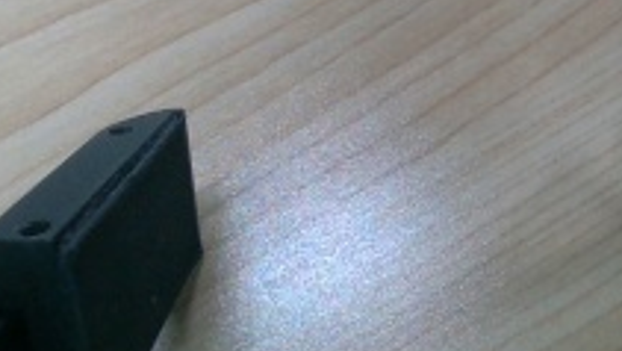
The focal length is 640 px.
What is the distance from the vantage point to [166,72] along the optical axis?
4.72 inches

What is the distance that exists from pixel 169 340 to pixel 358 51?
5.9 cm

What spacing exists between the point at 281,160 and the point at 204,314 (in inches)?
1.10

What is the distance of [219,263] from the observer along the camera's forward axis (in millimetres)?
104

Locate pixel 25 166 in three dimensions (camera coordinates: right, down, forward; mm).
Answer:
(-47, -1, 114)

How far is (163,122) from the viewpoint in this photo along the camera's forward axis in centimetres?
8.9

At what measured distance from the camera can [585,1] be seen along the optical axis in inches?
4.68

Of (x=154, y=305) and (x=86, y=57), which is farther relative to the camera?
(x=86, y=57)

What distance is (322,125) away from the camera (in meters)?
0.113

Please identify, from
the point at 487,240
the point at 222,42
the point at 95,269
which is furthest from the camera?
the point at 222,42

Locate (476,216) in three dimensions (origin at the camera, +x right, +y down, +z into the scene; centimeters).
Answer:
(2.7, 0.7, 10.3)

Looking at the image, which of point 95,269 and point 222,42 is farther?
point 222,42

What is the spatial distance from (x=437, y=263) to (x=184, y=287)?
0.040 meters

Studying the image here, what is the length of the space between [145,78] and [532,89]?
0.229 feet

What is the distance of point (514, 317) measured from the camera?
96mm

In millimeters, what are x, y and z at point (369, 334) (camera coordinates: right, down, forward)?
(9, 24, 97)

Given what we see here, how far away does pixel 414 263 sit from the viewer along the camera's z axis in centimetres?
10.1

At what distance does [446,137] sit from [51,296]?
6.7 cm

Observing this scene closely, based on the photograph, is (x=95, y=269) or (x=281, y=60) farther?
(x=281, y=60)

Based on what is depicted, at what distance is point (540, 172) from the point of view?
4.14 inches

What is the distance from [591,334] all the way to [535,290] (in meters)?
0.011

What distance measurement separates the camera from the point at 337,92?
0.377ft

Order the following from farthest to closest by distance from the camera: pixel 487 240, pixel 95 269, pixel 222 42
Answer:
pixel 222 42
pixel 487 240
pixel 95 269
